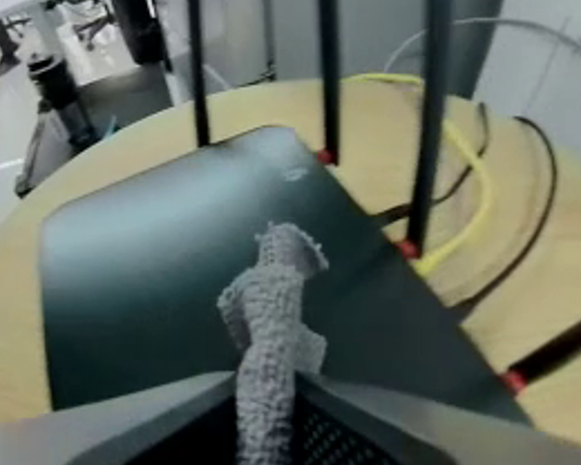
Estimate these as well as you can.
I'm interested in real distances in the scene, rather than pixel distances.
What is the distance between the point at x=3, y=193 and the point at x=338, y=238, measured point to point? A rough figure will do. Say it as you would aloud.
One thousand seven hundred fifty-six millimetres
Relative to the camera, is the point at x=338, y=238 nearer than the point at x=470, y=383?
Nope
depth from camera for the point at x=3, y=193
A rough figure will do. Say it as you would aloud.
One thousand two hundred sixty-three millimetres
Which is more close to camera, the point at x=474, y=57 or the point at x=5, y=311?
The point at x=5, y=311
What distance separates the point at x=293, y=175 from the point at x=474, y=57? A rough figure will do. Say it as you would aloud.
Six hundred forty millimetres
